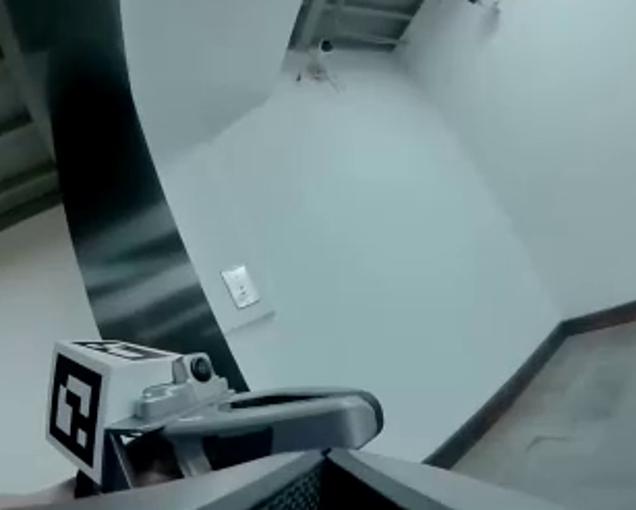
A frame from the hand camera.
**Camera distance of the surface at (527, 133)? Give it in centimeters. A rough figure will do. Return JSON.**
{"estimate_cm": 221}

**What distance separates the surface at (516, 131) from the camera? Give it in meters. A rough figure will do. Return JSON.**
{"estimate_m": 2.28}

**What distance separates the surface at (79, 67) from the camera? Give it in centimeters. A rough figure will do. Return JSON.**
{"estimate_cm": 116}

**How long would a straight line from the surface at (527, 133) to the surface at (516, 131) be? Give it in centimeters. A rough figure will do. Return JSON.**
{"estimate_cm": 9}

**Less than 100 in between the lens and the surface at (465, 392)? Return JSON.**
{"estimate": true}

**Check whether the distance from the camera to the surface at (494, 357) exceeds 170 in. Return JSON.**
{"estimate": false}

